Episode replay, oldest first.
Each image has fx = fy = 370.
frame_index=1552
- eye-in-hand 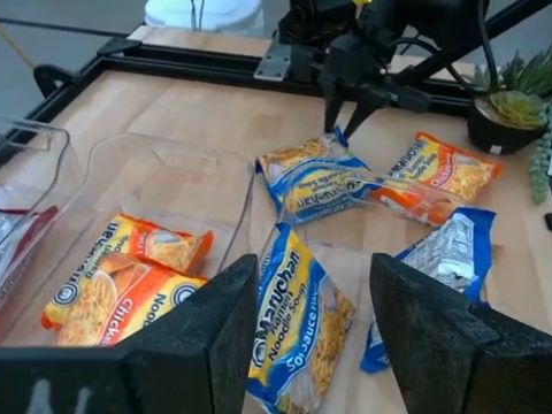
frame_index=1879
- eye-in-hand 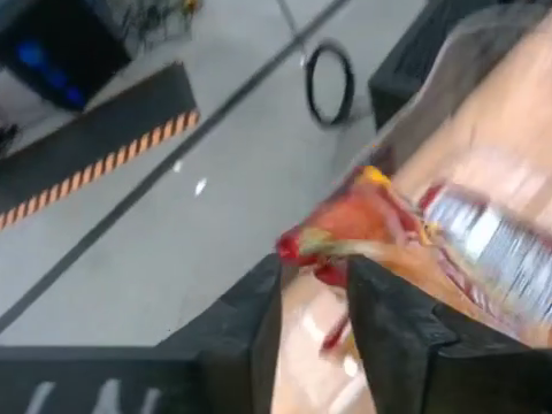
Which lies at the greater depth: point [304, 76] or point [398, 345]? point [304, 76]
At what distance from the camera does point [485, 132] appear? 27.2 centimeters
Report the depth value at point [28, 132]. 208.5 centimeters
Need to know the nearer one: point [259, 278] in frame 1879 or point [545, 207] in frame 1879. point [259, 278] in frame 1879
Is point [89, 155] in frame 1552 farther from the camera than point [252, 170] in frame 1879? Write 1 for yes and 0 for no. 0
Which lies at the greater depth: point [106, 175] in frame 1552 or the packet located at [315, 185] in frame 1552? point [106, 175] in frame 1552
